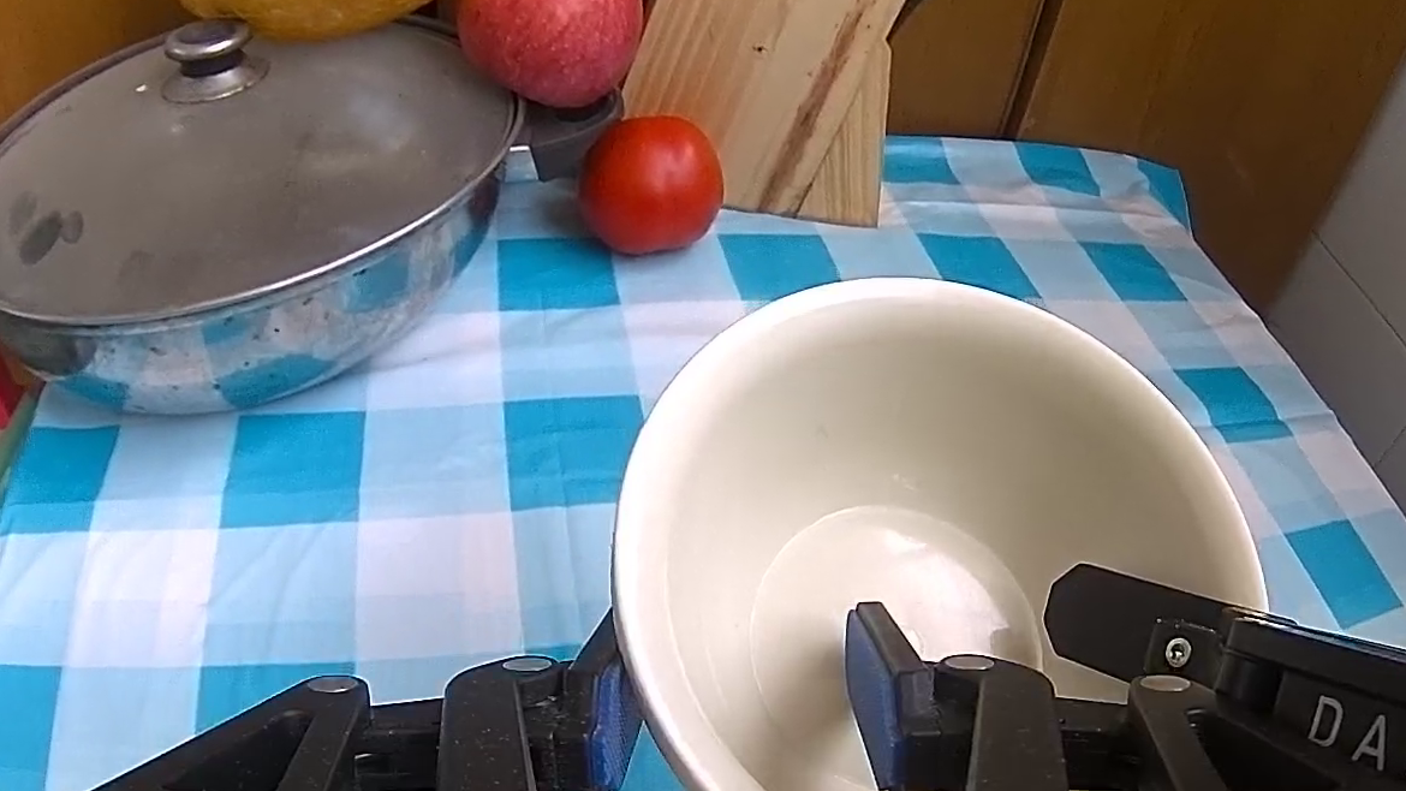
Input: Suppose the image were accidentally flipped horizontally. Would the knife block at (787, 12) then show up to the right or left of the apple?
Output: left
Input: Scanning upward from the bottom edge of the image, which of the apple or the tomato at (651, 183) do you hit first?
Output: the tomato
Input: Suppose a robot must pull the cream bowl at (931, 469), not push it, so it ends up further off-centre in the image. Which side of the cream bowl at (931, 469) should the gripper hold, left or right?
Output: right
